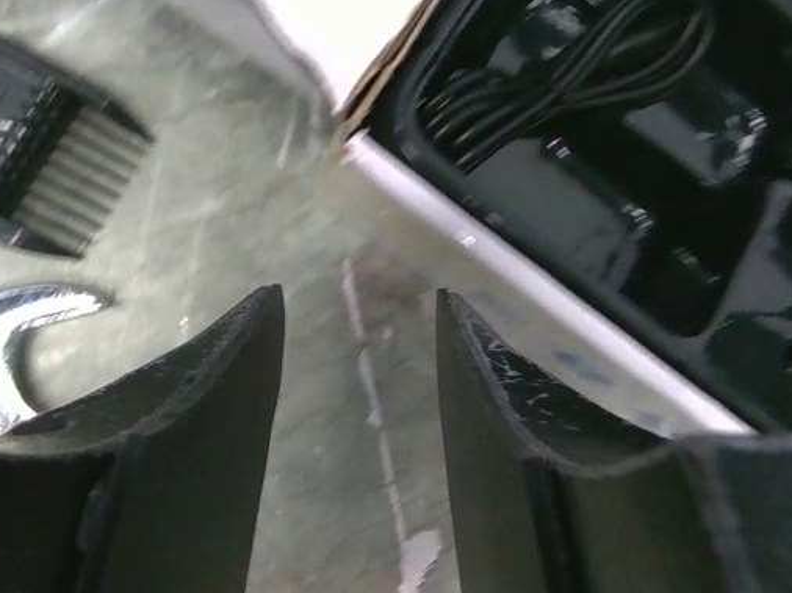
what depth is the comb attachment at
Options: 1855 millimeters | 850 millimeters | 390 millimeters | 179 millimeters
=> 179 millimeters
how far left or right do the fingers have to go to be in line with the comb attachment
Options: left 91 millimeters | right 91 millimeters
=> left 91 millimeters
